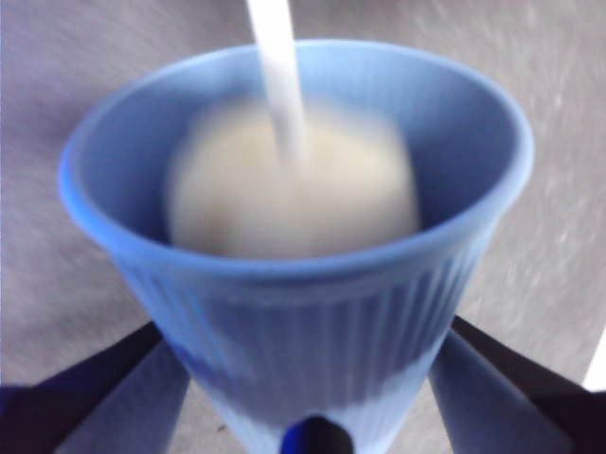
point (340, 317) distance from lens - 63 millimeters
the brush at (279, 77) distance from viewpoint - 111 millimeters
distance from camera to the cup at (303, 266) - 56 millimeters
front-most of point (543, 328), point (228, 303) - point (228, 303)
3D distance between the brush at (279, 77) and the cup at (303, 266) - 71 millimeters
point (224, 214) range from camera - 111 millimeters
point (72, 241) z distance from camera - 150 millimeters
